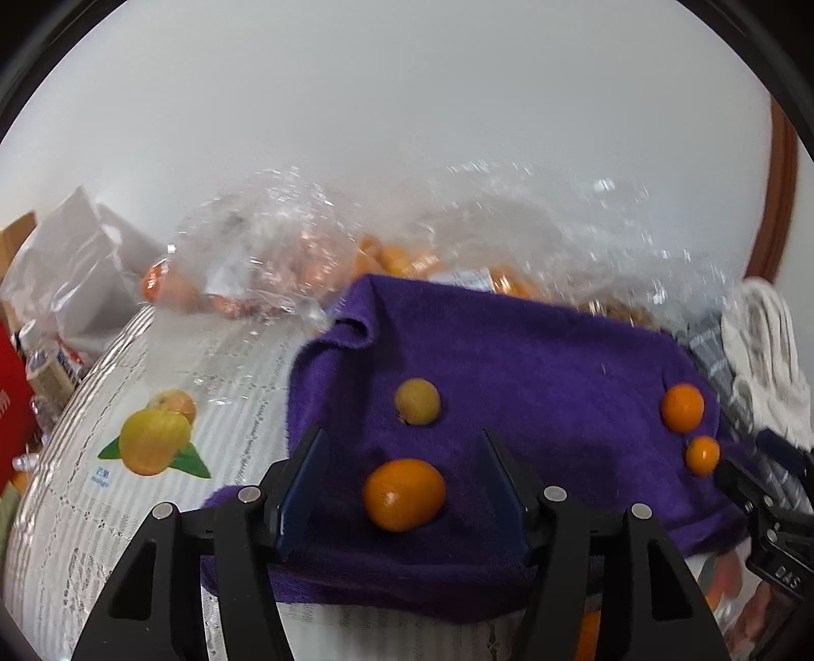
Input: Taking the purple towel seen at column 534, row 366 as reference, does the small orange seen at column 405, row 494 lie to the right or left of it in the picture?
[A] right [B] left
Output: B
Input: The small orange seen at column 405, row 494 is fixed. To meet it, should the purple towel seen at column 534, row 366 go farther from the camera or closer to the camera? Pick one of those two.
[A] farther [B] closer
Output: B
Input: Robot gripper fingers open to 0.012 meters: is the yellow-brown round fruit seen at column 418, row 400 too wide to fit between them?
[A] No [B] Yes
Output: B
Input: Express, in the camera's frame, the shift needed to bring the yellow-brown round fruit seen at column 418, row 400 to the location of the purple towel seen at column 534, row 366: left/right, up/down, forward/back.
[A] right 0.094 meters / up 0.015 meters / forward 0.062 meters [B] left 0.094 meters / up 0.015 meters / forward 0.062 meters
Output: A
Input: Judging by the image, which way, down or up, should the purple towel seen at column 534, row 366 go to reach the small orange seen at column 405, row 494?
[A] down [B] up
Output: A
